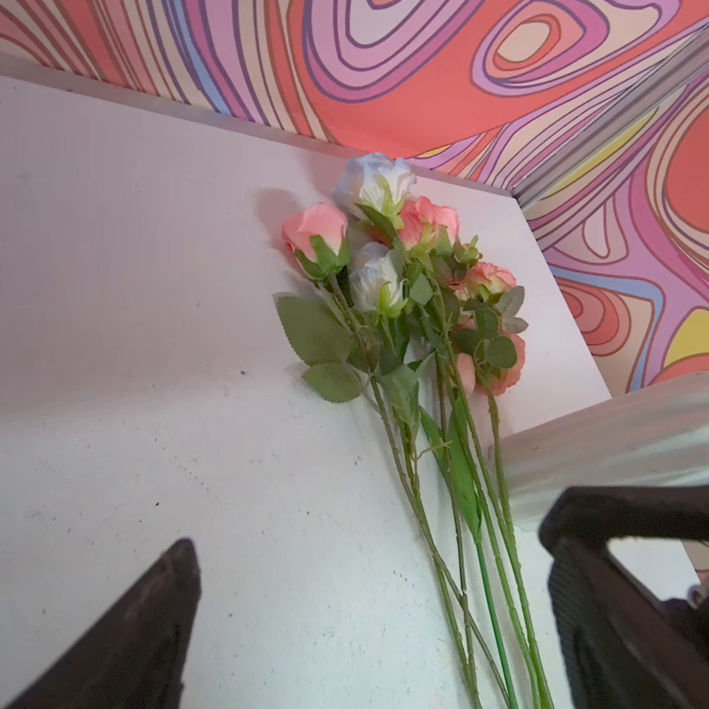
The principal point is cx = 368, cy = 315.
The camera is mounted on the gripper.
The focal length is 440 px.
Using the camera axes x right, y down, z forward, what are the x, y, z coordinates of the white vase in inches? (8.4, 2.8, 11.4)
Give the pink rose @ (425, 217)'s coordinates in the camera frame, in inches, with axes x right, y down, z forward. (2.2, -3.7, 18.2)
